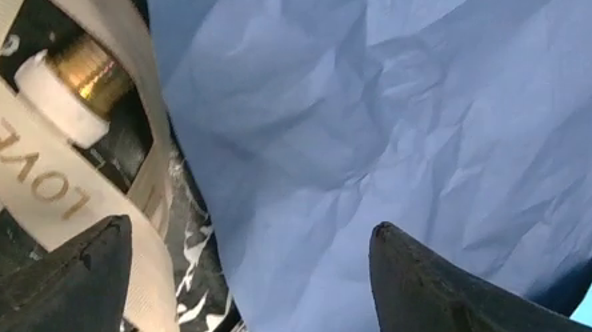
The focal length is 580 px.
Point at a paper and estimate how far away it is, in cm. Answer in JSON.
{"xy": [464, 14], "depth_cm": 19.0}
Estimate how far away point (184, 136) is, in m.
0.171
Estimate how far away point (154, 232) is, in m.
0.169
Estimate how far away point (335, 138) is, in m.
0.189
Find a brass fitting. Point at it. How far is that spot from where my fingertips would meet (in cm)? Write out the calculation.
Where the fingertips would meet: pixel (246, 231), depth ≈ 14.9 cm
Brass fitting: pixel (88, 70), depth ≈ 14.9 cm
Ahead = object depth - fingertip depth = 14.9 - 14.9 = 0.0 cm
Right of the fingertips ≈ -4.1 cm
Down from the fingertips ≈ -4.2 cm
Total distance = √(ahead² + right² + down²) = √(0.0² + (-4.1)² + (-4.2)²) = 5.9 cm
